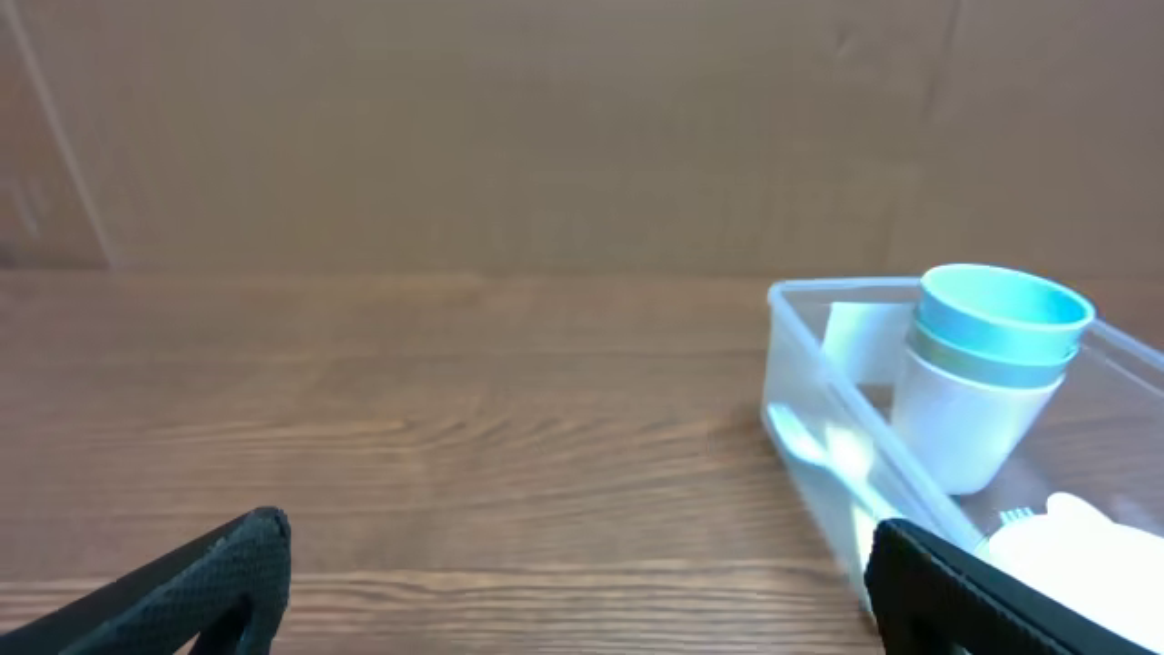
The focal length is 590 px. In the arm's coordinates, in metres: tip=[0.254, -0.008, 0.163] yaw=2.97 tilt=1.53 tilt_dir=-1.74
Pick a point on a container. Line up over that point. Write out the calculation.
Container: at (1088, 453)
Where the gripper would land: below the image
Gap right in the image: about 0.305 m
Gap up in the image: about 0.203 m
Image right, in the arm's axes = (cos(yaw), sin(yaw)) = (cos(2.97), sin(2.97)) = (-0.985, 0.171)
Image up, in the arm's axes = (-sin(yaw), cos(yaw)) = (-0.171, -0.985)
Move = gap right * image right + gap up * image up = 0.305 * (-0.985, 0.171) + 0.203 * (-0.171, -0.985) = (-0.335, -0.148) m
Target = tip + move = (0.254, -0.008) + (-0.335, -0.148) = (-0.081, -0.156) m
Distance to move = sqrt((-0.335)^2 + (-0.148)^2) = 0.366 m
Lined up to begin with (within 0.02 m)? 0.366 >= 0.02, so no
